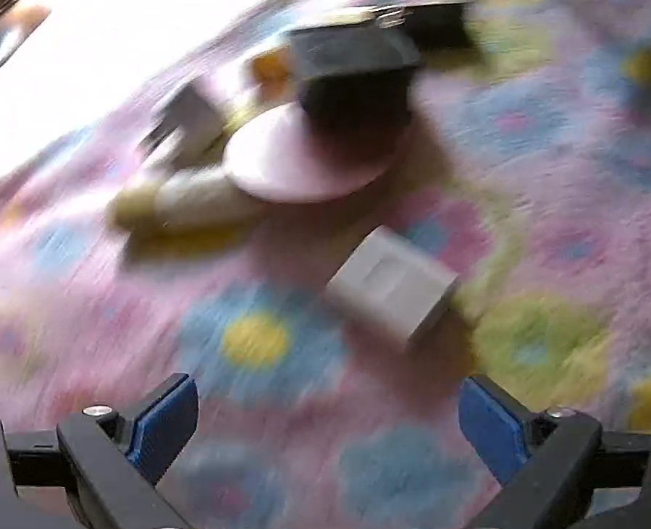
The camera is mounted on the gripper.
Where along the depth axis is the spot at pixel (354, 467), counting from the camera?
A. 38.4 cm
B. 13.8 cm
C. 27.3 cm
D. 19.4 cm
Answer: D.
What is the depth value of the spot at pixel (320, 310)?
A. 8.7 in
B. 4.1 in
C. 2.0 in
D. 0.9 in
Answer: A.
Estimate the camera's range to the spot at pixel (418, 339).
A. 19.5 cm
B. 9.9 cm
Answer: A.
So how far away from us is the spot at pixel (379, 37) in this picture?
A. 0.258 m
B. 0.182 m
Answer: A.
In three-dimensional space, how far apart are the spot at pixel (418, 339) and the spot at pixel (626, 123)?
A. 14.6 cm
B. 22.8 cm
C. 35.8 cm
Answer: A.
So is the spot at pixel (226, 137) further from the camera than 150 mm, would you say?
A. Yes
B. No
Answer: A.
